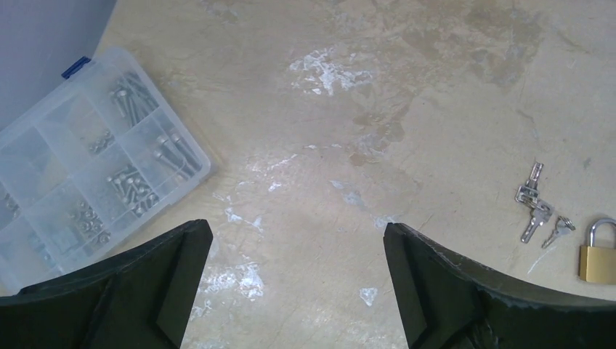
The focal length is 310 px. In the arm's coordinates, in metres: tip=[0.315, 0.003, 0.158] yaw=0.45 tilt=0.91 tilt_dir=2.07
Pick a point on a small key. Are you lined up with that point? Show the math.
Small key: pixel (565, 227)
Where the gripper would land, going straight down: (312, 213)
Offset right in the picture ~ 0.230 m
Offset up in the picture ~ -0.010 m
Picture right, in the arm's axes = (cos(yaw), sin(yaw)) = (cos(0.45), sin(0.45)) = (0.900, 0.435)
Picture up, in the arm's axes = (-sin(yaw), cos(yaw)) = (-0.435, 0.900)
Move = offset right * picture right + offset up * picture up = 0.230 * (0.900, 0.435) + (-0.010) * (-0.435, 0.900) = (0.211, 0.091) m
Goal = tip + move = (0.315, 0.003) + (0.211, 0.091) = (0.526, 0.094) m
Length of the move = sqrt(0.211**2 + 0.091**2) = 0.230 m
Lined up (within 0.02 m)? 0.230 >= 0.02, so no
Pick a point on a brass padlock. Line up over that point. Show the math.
Brass padlock: pixel (597, 257)
Where the gripper would land, going straight down: (312, 213)
Offset right in the picture ~ 0.254 m
Offset up in the picture ~ -0.036 m
Picture right, in the arm's axes = (cos(yaw), sin(yaw)) = (cos(0.45), sin(0.45)) = (0.900, 0.435)
Picture up, in the arm's axes = (-sin(yaw), cos(yaw)) = (-0.435, 0.900)
Move = offset right * picture right + offset up * picture up = 0.254 * (0.900, 0.435) + (-0.036) * (-0.435, 0.900) = (0.244, 0.078) m
Goal = tip + move = (0.315, 0.003) + (0.244, 0.078) = (0.559, 0.081) m
Length of the move = sqrt(0.244**2 + 0.078**2) = 0.256 m
Lined up already (within 0.02 m)? 0.256 >= 0.02, so no
